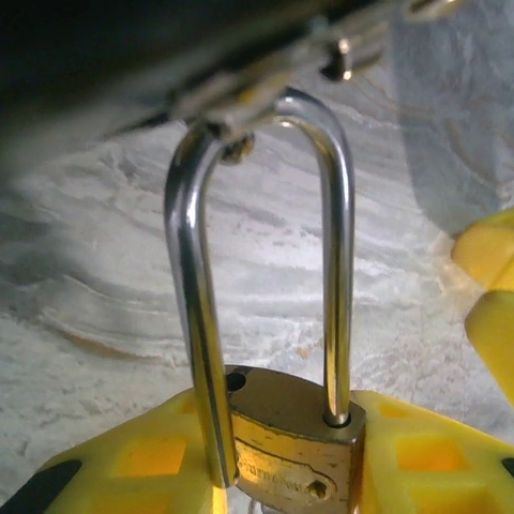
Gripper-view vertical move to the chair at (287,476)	can't see any chair
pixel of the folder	not in view
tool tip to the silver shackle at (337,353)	3.6 centimetres
